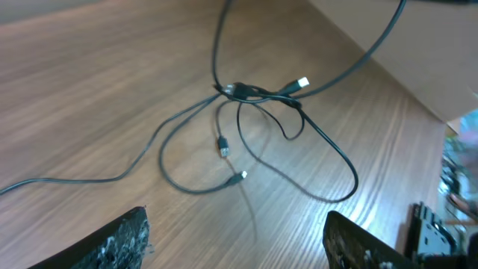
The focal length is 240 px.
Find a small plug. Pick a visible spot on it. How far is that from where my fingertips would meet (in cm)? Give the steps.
Where the fingertips would meet: at (236, 221), depth ≈ 9.5 cm
Small plug: at (222, 146), depth ≈ 39.8 cm
Ahead = object depth - fingertip depth = 39.8 - 9.5 = 30.3 cm
Right of the fingertips ≈ -2.6 cm
Down from the fingertips ≈ -1.6 cm
Straight-line distance = sqrt(ahead^2 + right^2 + down^2) = sqrt(30.3^2 + (-2.6)^2 + (-1.6)^2) = 30.5 cm
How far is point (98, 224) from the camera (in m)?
0.29
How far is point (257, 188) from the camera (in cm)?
39.0
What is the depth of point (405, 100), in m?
0.72
